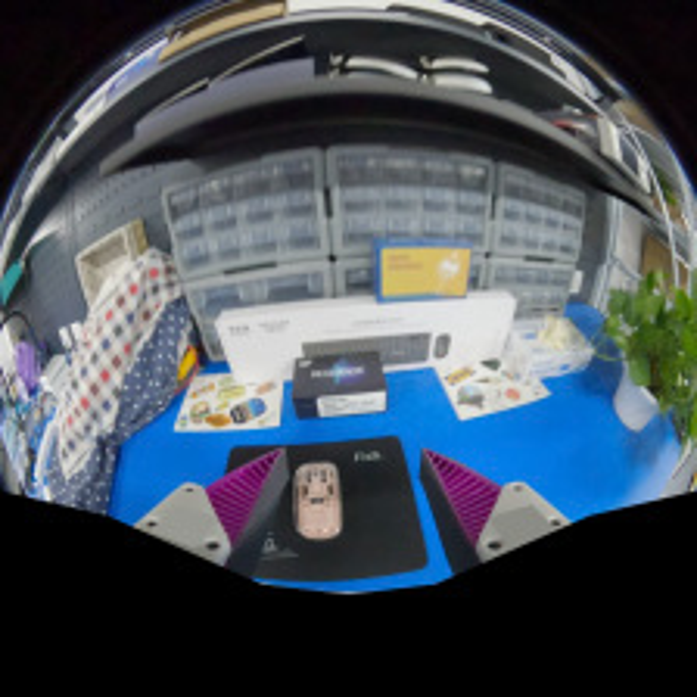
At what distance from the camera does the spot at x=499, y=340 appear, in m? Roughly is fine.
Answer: 0.48
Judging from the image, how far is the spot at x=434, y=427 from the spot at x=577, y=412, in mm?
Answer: 303
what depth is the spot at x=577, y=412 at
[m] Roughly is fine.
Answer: 0.36
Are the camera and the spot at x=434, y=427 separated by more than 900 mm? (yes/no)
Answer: no
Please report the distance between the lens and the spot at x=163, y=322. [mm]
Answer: 440
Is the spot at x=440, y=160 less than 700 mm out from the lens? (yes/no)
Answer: yes
